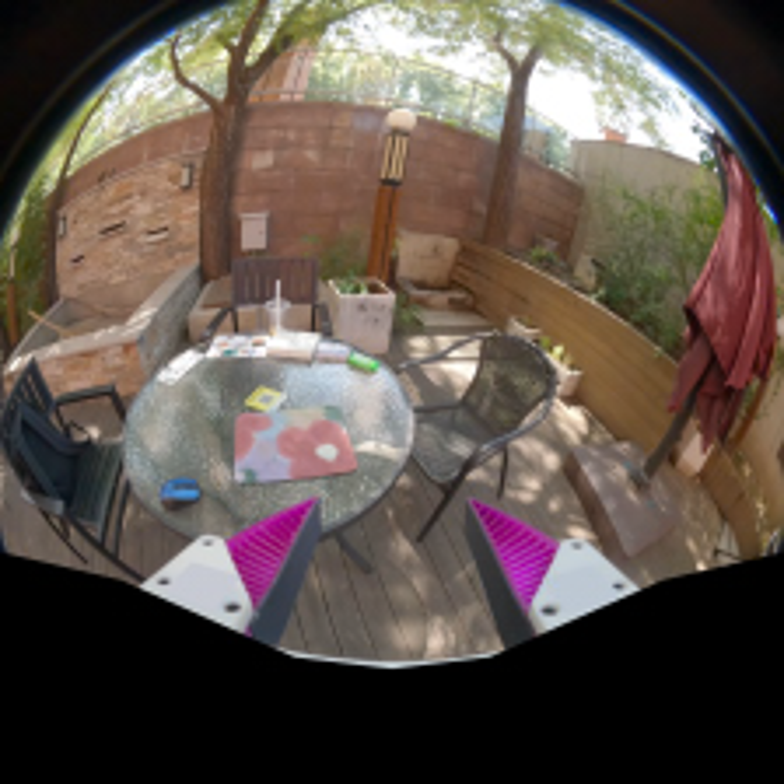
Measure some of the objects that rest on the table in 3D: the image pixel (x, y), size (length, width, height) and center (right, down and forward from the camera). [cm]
1. blue computer mouse: [180, 491], [8.2, 5.1, 2.6], [-40.7, 19.3, 45.9] cm

